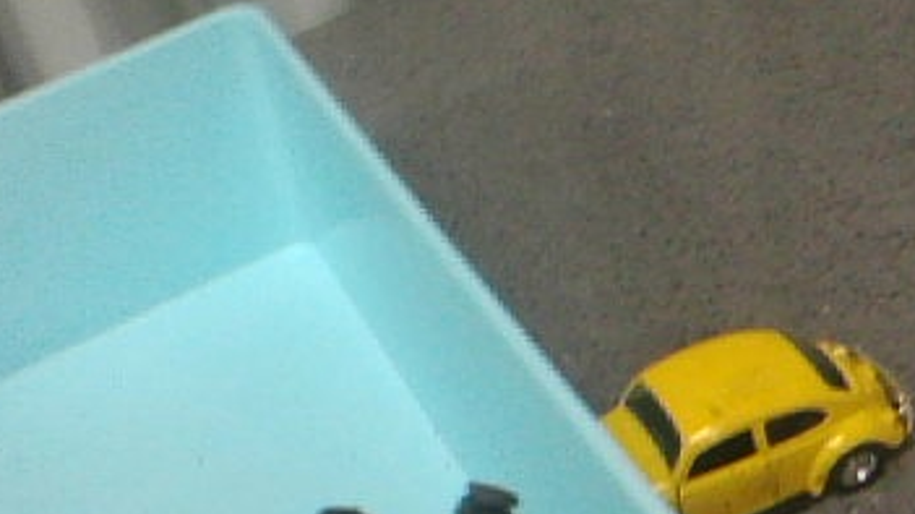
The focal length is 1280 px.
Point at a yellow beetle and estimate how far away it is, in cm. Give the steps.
Position in the image: (744, 423)
Opposite edges: (733, 331), (782, 499)
Size in pixels = sqrt((782 - 733)^2 + (499 - 331)^2) = 175 px
Real size: about 4.9 cm
Depth = focal length * real size / size in pixels = 1280 * 4.9 / 175 = 35.8 cm
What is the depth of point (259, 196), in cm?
49.1
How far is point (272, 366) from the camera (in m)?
0.458
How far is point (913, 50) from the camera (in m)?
0.521
